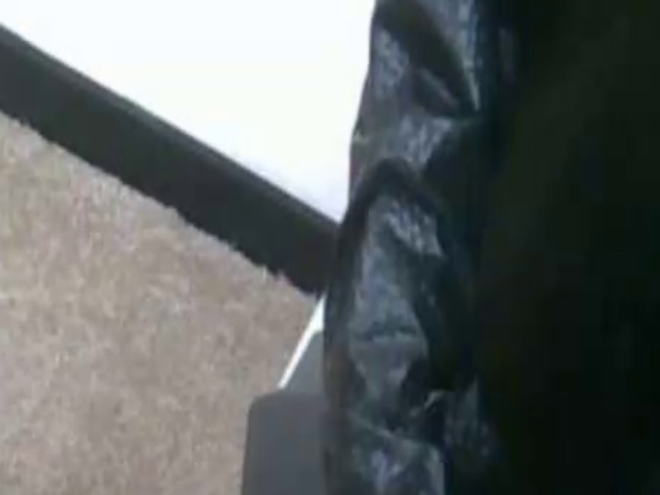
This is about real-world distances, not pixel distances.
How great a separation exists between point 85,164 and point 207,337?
0.14 m

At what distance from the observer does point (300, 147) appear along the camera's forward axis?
507 mm

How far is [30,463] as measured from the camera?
0.40 meters

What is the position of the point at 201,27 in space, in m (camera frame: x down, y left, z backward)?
(-0.108, 0.085, -0.473)

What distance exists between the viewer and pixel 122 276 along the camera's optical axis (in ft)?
1.61

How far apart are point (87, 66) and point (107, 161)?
0.06m

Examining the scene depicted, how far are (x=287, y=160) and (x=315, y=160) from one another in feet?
0.07

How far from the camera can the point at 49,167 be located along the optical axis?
51.0cm

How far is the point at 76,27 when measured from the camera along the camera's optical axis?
48.3 centimetres

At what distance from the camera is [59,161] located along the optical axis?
1.697ft

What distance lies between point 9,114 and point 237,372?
0.22 m

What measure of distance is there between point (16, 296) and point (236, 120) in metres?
0.17

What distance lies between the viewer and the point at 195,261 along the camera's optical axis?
523 mm

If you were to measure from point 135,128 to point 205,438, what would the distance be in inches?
6.99

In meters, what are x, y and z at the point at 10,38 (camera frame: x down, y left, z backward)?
(-0.108, 0.222, -0.492)

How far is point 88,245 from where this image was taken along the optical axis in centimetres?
49.2

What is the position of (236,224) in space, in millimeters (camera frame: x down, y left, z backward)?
(-12, 71, -536)

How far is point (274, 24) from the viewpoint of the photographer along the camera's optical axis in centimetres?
46.4
